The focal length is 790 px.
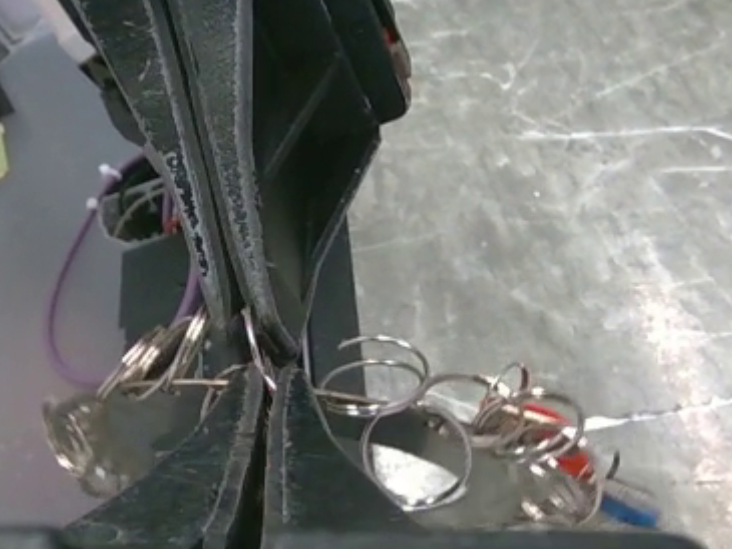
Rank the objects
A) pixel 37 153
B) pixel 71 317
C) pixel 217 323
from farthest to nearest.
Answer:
1. pixel 37 153
2. pixel 71 317
3. pixel 217 323

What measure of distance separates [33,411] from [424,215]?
287 mm

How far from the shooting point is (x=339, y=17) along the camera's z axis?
19.2 centimetres

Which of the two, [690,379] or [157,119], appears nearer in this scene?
[157,119]

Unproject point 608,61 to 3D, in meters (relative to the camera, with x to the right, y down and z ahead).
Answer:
(0.154, -0.136, 0.518)

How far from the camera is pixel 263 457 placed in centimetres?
10.1

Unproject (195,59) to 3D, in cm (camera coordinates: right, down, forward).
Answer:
(-3.4, -4.4, 15.7)

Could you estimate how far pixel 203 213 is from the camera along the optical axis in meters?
0.154

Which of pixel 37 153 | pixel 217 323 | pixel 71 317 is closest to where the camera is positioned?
pixel 217 323

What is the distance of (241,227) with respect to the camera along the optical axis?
6.03 inches

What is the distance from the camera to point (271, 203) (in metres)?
0.163

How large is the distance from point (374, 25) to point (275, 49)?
0.086 ft

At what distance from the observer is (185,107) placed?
0.158 metres

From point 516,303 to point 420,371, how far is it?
2.57 inches

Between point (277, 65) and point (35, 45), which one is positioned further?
point (35, 45)

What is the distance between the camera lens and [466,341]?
44.2cm

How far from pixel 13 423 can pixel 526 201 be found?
361 millimetres

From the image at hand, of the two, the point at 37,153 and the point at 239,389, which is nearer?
the point at 239,389

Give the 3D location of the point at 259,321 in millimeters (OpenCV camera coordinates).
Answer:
(-21, 9, 152)

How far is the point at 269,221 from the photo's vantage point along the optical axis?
159 millimetres

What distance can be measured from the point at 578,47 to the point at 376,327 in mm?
235

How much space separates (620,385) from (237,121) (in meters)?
0.303

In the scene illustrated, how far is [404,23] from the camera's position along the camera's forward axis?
0.602 m
